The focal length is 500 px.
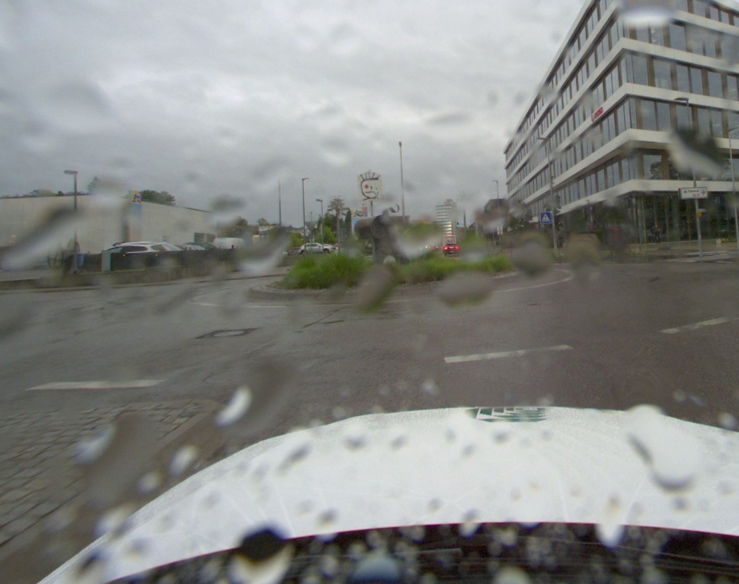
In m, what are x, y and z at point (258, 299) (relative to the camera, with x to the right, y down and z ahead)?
(-2.88, 0.11, 15.67)

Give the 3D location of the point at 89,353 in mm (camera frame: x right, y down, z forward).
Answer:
(-3814, 773, 8728)

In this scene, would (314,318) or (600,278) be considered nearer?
(600,278)

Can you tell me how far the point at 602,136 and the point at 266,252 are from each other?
3488cm

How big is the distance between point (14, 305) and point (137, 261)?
14827 mm

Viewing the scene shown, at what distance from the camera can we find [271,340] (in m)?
8.29

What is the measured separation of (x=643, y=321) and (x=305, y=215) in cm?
4577

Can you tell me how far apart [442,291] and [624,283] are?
4.81 metres

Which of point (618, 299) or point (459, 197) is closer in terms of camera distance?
point (618, 299)

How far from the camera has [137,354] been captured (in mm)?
8219

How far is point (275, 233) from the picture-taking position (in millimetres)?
46626

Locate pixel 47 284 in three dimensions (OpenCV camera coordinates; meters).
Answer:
(-12.98, -0.62, 25.61)

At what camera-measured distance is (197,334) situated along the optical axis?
9694 millimetres

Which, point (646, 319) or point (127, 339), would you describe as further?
point (127, 339)

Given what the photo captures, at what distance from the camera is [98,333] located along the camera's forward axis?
10.9 m

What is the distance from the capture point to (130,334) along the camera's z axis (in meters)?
10.4

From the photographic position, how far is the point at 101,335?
10707 millimetres

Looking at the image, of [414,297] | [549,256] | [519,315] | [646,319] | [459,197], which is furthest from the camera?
[549,256]

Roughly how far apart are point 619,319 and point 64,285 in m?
24.9

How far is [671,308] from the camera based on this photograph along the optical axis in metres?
7.71

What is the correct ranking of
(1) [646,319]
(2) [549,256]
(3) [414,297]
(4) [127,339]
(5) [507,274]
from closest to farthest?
(1) [646,319] → (4) [127,339] → (3) [414,297] → (5) [507,274] → (2) [549,256]

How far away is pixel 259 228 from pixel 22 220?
21.8 meters

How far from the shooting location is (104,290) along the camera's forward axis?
24.4 metres
